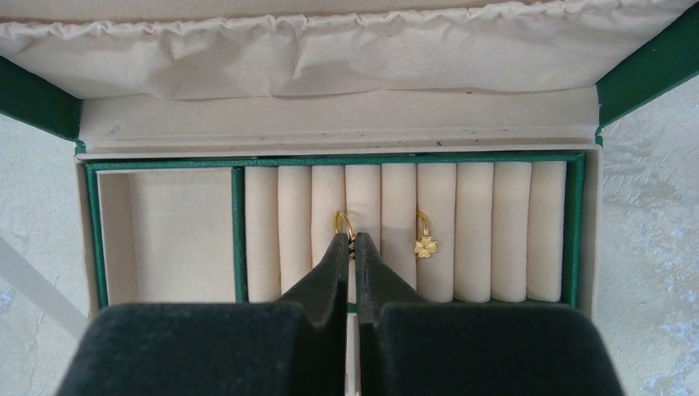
How far is the spot at pixel x=261, y=229 located from the green box at pixel x=626, y=75? Tell me briefly. 155 millimeters
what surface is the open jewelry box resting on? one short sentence It's on a pale grey-white, mottled surface.
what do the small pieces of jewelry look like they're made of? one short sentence They look like shiny gold-coloured metal.
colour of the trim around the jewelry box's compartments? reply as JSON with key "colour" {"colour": "dark green"}
